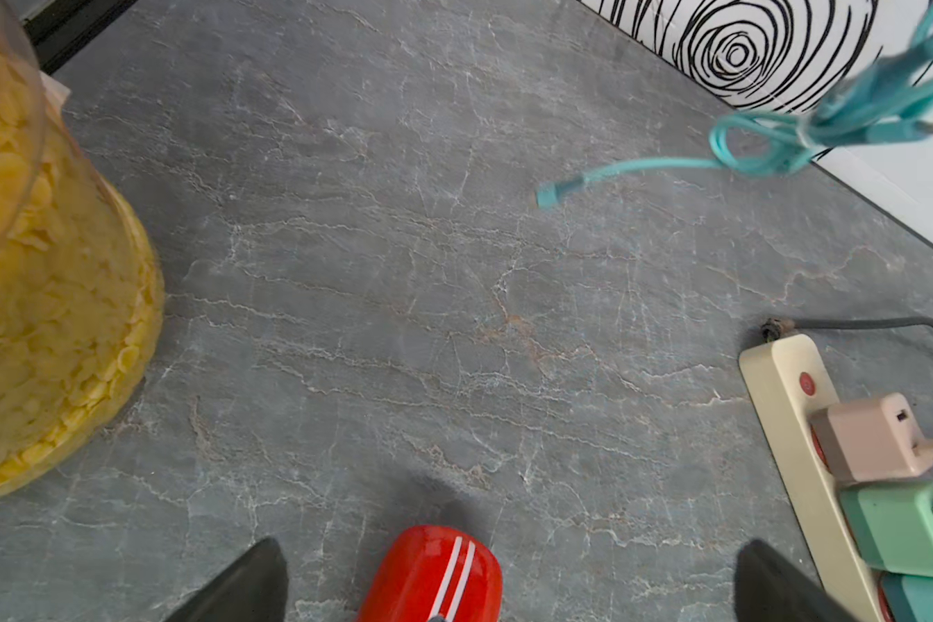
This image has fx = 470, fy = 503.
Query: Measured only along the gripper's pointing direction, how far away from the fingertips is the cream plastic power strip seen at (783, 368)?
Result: 19 centimeters
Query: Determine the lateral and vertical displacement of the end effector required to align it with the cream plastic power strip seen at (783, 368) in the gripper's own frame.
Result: 18 centimeters right and 9 centimeters down
